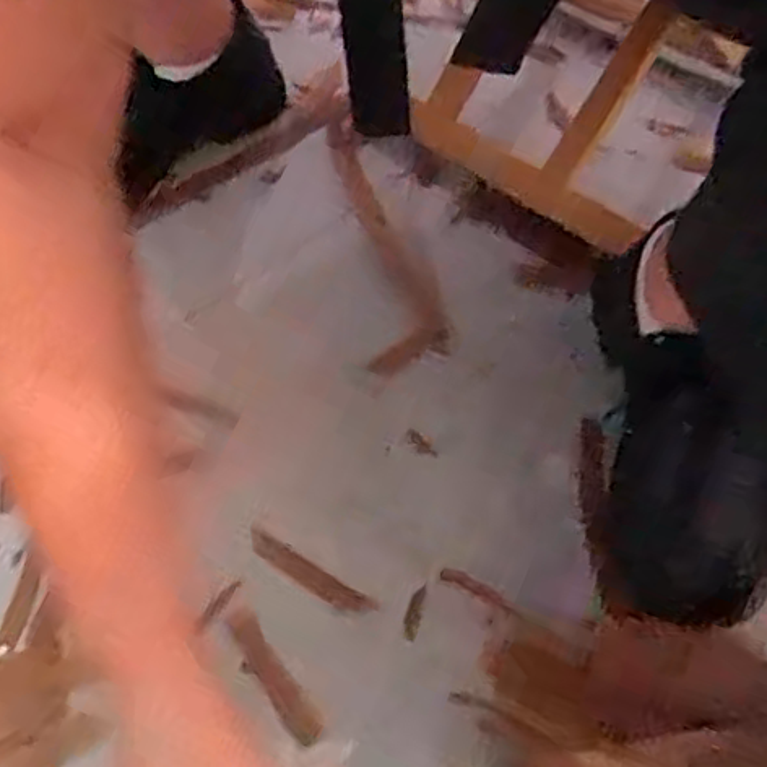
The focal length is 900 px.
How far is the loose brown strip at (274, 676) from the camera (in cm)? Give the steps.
Edge pixels: (230, 612), (316, 742)
Actual size: about 9.1 cm
Apparent size = sqrt((316 - 230)^2 + (742 - 612)^2) = 156 px
Depth = focal length * actual size / apparent size = 900 * 9.1 / 156 = 52.5 cm
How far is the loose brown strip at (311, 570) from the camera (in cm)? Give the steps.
Edge pixels: (250, 529), (372, 610)
Actual size: about 8.9 cm
Apparent size = sqrt((372 - 250)^2 + (610 - 529)^2) = 146 px
Depth = focal length * actual size / apparent size = 900 * 8.9 / 146 = 54.9 cm
